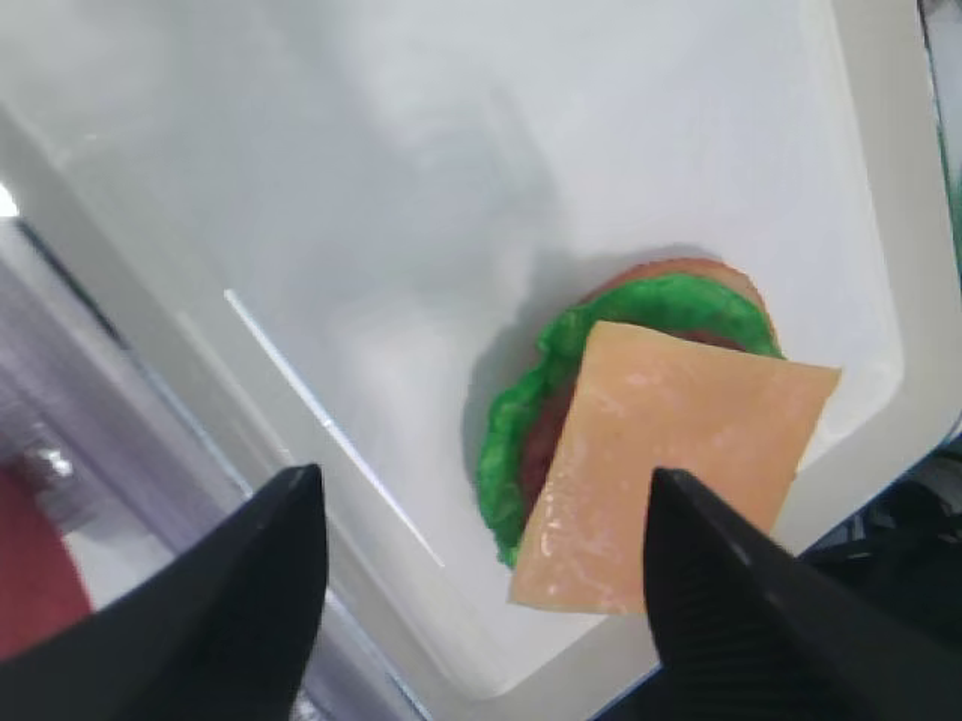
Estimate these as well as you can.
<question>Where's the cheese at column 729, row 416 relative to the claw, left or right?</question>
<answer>Right.</answer>
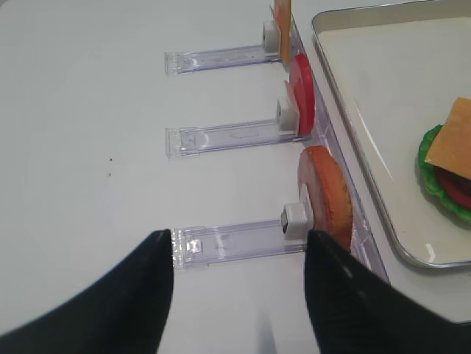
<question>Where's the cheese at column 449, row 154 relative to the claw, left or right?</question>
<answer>Right.</answer>
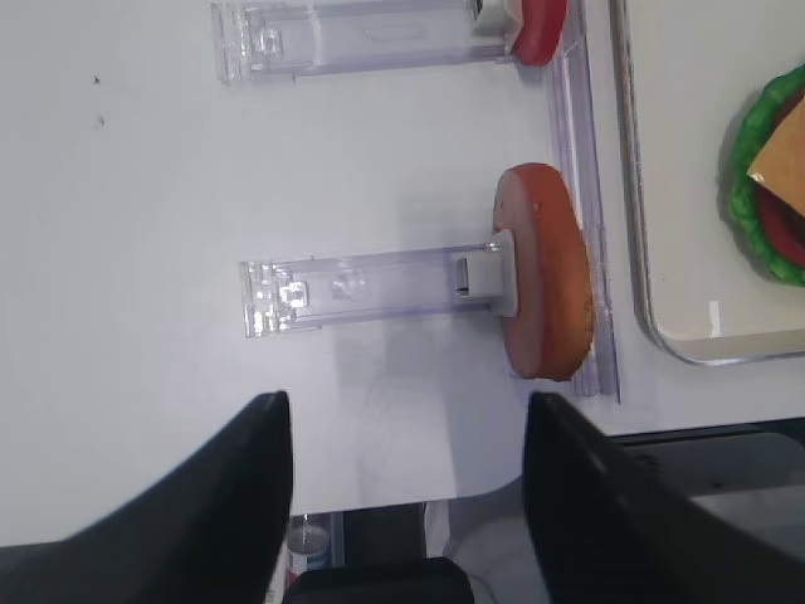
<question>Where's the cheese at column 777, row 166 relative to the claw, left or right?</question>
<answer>Right.</answer>
